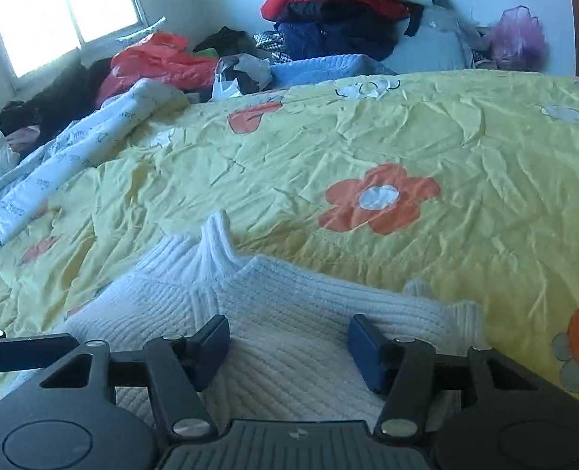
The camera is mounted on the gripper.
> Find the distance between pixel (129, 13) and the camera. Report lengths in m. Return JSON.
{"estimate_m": 1.981}
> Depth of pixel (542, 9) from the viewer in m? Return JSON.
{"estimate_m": 1.272}
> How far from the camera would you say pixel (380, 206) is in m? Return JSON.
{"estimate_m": 0.268}
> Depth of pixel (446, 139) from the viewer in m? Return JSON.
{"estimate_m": 0.321}
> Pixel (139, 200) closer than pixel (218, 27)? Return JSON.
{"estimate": true}
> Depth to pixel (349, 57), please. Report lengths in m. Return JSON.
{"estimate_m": 0.712}
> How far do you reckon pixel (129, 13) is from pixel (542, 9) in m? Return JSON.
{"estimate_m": 2.656}
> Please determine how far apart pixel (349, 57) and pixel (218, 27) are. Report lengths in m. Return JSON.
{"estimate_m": 2.283}
